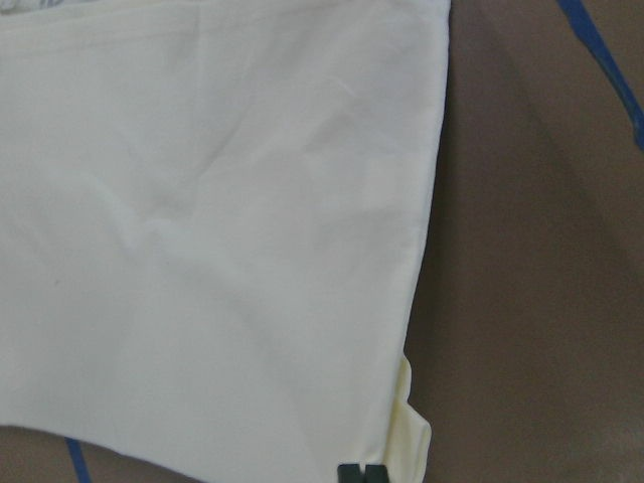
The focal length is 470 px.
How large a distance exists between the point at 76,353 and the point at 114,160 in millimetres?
133

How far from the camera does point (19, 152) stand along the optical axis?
1.075 ft

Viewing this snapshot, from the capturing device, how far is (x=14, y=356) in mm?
327

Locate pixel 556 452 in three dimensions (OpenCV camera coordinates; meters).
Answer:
(0.121, 0.110, 0.239)

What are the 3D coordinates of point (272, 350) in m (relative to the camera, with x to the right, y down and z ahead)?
(-0.029, 0.063, 0.266)

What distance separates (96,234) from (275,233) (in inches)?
5.05

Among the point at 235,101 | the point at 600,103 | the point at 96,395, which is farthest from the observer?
the point at 96,395

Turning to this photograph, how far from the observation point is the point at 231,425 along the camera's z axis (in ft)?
0.903

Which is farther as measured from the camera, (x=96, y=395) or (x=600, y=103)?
(x=96, y=395)

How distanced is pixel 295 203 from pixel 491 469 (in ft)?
0.589

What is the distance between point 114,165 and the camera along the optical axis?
1.011ft

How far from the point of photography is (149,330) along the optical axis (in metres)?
0.300

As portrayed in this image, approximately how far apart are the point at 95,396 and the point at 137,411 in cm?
3.5

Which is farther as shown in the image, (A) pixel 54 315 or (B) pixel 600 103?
(A) pixel 54 315

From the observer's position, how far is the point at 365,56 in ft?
0.861

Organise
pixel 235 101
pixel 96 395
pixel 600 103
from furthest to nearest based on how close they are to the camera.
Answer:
pixel 96 395 → pixel 235 101 → pixel 600 103

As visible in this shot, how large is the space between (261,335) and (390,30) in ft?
0.615

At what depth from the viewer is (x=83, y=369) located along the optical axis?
1.031ft

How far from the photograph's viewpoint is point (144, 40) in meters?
0.303

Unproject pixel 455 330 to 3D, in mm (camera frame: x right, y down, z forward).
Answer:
(72, 49, 253)

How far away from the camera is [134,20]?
12.04 inches

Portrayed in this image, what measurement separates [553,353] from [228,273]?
0.184 m
